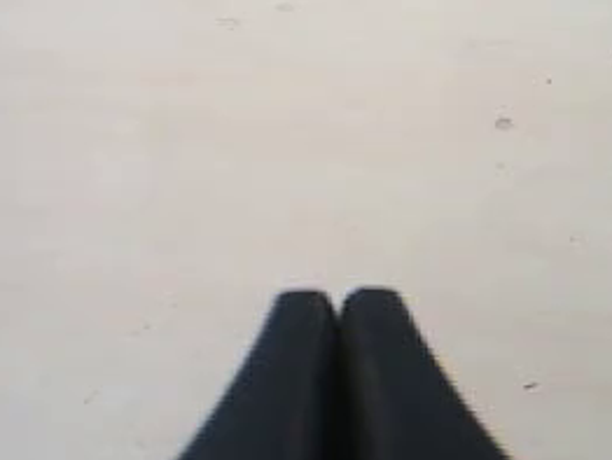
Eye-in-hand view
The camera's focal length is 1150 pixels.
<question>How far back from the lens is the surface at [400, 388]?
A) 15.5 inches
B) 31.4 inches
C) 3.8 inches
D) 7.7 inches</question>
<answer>C</answer>
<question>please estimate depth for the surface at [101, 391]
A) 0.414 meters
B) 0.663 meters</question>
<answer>A</answer>
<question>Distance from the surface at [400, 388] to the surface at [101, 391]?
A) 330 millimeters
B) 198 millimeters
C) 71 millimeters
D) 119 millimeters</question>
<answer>A</answer>
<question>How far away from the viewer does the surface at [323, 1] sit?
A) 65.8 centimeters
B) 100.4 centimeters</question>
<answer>A</answer>
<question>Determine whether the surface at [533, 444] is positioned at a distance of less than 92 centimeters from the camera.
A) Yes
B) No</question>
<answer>A</answer>
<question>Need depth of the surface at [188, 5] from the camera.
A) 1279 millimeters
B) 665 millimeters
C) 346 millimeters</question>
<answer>B</answer>
